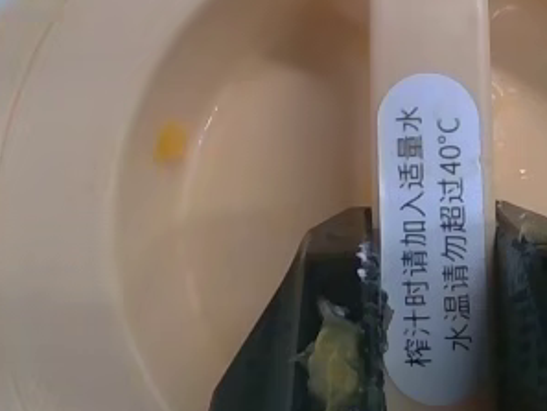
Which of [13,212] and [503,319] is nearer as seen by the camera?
[503,319]

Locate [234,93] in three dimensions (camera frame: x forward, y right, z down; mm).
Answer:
(122, -6, -19)

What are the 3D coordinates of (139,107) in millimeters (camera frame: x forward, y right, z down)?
(108, -19, -14)

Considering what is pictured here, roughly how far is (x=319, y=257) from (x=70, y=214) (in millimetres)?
42

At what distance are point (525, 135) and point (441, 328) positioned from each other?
0.04 metres

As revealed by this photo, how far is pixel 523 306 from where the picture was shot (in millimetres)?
75

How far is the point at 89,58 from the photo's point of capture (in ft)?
0.36

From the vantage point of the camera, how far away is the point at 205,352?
11.2cm

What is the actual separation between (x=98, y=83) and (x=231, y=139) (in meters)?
0.02

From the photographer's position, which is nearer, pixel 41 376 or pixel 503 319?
pixel 503 319

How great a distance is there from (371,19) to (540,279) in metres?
0.04

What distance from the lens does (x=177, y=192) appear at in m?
0.12

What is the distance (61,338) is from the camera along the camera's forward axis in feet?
0.34

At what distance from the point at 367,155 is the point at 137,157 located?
0.118 ft

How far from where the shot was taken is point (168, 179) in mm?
117

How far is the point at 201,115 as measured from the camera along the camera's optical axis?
12.0 cm

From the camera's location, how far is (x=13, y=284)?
0.10 meters

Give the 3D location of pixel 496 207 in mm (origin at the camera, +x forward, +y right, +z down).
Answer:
(95, 30, 0)

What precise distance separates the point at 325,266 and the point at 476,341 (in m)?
0.02

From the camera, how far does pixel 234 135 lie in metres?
0.12
